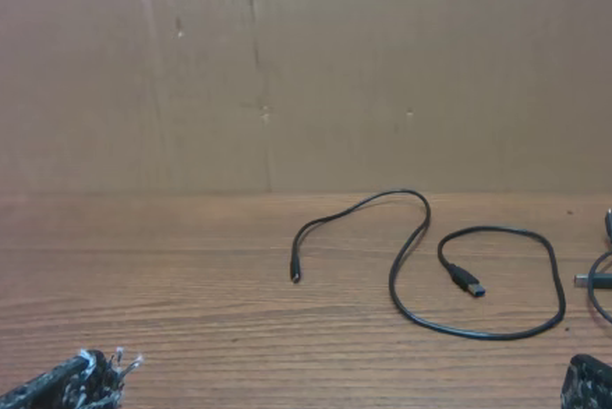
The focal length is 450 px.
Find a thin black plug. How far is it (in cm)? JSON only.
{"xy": [467, 282], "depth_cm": 41.9}
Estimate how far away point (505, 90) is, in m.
0.562
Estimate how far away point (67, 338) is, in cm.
38.5
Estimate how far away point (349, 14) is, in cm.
54.5
